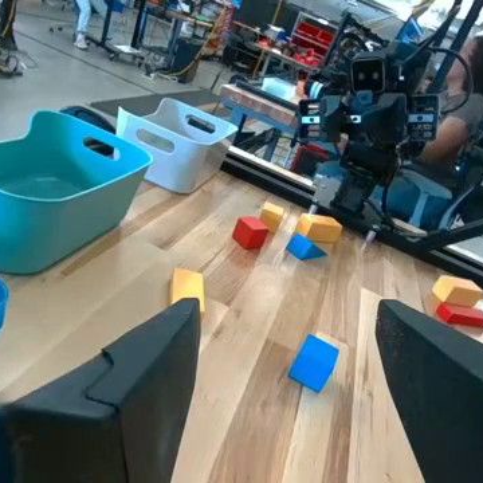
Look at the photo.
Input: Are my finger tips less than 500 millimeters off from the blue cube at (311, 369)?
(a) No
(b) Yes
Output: (b) Yes
